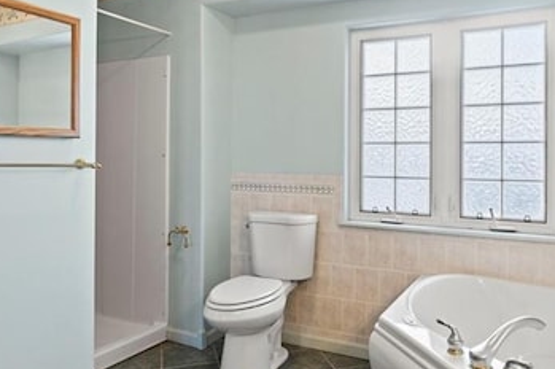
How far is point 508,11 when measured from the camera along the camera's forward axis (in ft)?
7.39

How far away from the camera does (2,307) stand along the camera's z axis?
1.71m

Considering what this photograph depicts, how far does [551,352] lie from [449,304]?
0.48 m

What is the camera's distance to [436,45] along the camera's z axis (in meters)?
2.48

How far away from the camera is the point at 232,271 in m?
3.09

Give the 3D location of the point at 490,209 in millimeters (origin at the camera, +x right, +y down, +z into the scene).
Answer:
(1160, 132, 2373)

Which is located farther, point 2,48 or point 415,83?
point 415,83

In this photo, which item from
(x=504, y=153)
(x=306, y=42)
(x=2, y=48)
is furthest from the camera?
(x=306, y=42)

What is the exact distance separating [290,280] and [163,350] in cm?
89

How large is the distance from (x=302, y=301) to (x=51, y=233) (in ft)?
4.99

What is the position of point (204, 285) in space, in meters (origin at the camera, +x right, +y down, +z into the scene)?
(-0.43, 0.61, 2.87)

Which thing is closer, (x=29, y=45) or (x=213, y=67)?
(x=29, y=45)

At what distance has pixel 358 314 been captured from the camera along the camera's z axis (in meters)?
2.66

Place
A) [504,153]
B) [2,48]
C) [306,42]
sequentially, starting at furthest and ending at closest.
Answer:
[306,42] → [504,153] → [2,48]

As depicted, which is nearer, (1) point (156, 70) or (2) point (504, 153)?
(2) point (504, 153)

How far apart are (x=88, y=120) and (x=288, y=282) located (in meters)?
1.39

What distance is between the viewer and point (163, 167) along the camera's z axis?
117 inches

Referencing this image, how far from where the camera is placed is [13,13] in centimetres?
169

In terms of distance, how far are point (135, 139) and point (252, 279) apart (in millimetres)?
1228

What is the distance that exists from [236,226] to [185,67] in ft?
3.50

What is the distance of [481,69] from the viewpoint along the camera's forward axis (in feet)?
7.78

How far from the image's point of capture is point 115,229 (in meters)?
3.21

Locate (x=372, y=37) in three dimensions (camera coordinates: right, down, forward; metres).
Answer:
(0.58, -0.88, 2.65)
